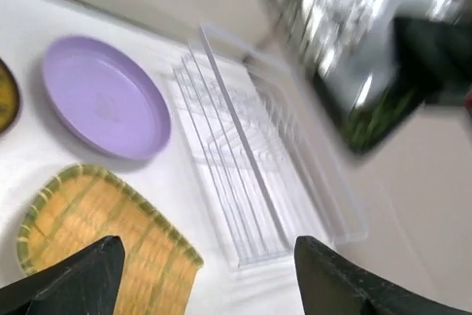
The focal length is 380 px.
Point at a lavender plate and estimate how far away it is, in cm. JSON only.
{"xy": [104, 97], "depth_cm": 53.4}
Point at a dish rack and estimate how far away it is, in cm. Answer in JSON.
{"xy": [285, 199], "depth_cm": 80.4}
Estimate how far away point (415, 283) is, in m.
0.820
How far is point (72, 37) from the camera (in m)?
0.515
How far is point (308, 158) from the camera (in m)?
0.940
